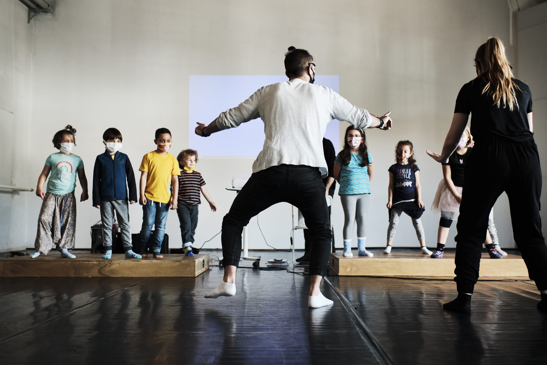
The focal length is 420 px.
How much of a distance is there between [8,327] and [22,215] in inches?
212

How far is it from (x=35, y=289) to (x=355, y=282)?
2.06m

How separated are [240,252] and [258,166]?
43 cm

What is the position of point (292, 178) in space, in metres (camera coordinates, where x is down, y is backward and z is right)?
(-0.02, -1.97, 0.09)

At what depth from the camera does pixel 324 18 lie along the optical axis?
6.64 m

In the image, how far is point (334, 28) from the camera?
663 centimetres

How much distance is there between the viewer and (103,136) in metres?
3.62

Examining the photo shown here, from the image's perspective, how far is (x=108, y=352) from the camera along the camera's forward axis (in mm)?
1327

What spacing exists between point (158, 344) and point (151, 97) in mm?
5685

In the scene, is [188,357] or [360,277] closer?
[188,357]

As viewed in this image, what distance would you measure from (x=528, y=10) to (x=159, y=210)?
20.6 ft

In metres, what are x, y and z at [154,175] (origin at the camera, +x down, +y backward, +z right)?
(-0.07, -3.79, -1.07)

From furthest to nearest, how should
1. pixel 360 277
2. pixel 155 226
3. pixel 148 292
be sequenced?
pixel 155 226 > pixel 360 277 > pixel 148 292

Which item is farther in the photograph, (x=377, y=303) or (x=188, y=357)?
(x=377, y=303)

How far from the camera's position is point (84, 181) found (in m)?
3.76

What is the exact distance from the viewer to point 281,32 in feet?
21.7

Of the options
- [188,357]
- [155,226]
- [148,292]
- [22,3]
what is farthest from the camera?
[22,3]

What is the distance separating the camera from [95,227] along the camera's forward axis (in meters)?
4.89

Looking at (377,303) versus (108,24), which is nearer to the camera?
(377,303)

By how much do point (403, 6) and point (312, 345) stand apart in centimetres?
651

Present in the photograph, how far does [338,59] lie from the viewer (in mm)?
6628

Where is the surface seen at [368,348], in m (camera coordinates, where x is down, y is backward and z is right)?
(0.54, -1.38, 0.31)

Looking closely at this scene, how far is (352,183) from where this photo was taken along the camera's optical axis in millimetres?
3789
